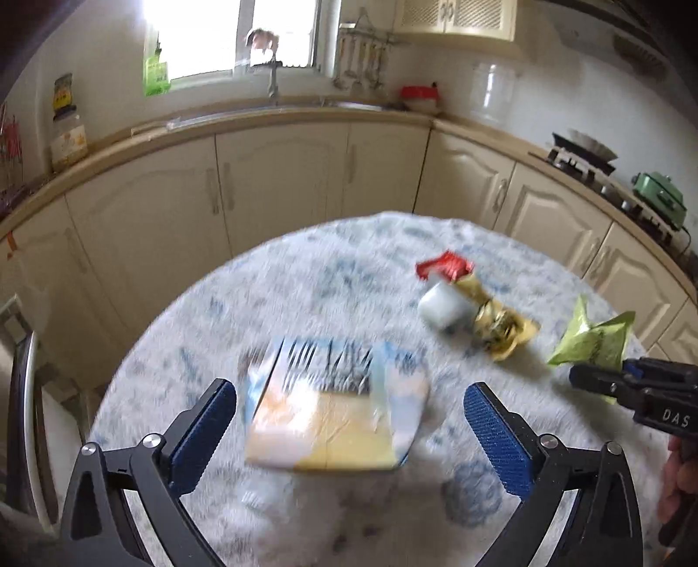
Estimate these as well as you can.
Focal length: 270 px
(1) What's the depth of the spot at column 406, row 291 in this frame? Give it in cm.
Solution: 21 cm from the camera.
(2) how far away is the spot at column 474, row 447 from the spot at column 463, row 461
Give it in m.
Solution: About 0.01 m, straight-line.
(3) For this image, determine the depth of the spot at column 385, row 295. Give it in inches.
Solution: The spot at column 385, row 295 sits about 8 in away.
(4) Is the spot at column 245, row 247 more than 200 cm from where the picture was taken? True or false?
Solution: false
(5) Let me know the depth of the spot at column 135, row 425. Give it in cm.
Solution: I'd estimate 11 cm.
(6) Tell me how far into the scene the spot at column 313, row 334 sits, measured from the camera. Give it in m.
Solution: Estimated at 0.17 m.
